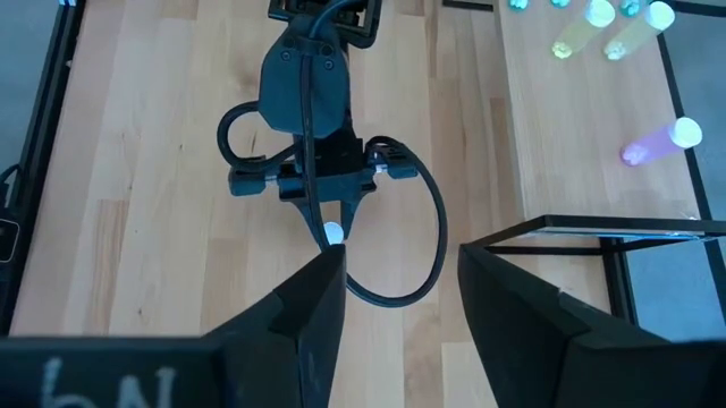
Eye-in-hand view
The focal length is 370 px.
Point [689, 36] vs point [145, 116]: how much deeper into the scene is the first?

1449 mm

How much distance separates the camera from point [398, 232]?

472 mm

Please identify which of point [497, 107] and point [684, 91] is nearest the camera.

point [497, 107]

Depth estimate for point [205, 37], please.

500 mm

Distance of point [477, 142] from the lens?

524 mm

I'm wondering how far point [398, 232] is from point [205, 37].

376 mm

